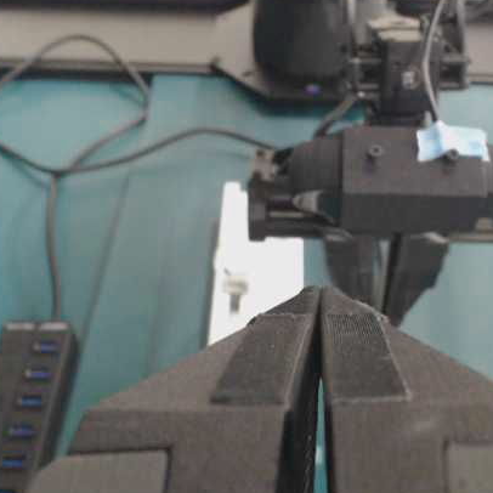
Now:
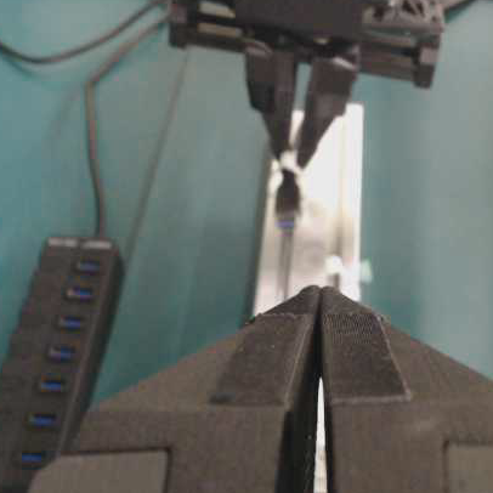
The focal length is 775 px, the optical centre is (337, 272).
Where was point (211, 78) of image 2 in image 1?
[161, 167]
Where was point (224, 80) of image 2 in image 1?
[172, 169]
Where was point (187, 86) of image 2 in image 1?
[138, 176]
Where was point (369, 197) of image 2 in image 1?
[312, 268]
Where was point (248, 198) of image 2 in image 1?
[198, 276]
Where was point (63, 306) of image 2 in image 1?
[22, 386]
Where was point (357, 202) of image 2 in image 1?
[299, 273]
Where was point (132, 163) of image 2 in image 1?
[87, 249]
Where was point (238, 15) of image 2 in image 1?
moved
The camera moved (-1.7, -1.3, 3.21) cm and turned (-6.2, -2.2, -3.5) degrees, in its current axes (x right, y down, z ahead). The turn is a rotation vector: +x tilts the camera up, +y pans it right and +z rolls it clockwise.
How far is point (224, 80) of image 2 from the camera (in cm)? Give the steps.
Same point in image 1: (172, 169)
Lens distortion: small
Corrected for the turn = (172, 169) rotated by (6.2, 2.2, 3.5) degrees = (209, 74)
Parallax in x = 209 − 224 = -15 px
Pixels from centre = 209 − 337 = -128 px
Depth = (focal length × move right − pixels from centre × move ahead) / parallax = (775 × (-1.7) − (-128) × 3.21) / (-15) = (-1317.5 − (-410.88)) / (-15) = -906.62 / (-15) = 60.4 cm
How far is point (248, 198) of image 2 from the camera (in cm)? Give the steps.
Same point in image 1: (198, 276)
Lens distortion: small
Corrected for the turn = (198, 276) rotated by (6.2, 2.2, 3.5) degrees = (230, 185)
Parallax in x = 230 − 248 = -18 px
Pixels from centre = 230 − 337 = -107 px
Depth = (focal length × move right − pixels from centre × move ahead) / parallax = (775 × (-1.7) − (-107) × 3.21) / (-18) = (-1317.5 − (-343.47)) / (-18) = -974.03 / (-18) = 54.1 cm
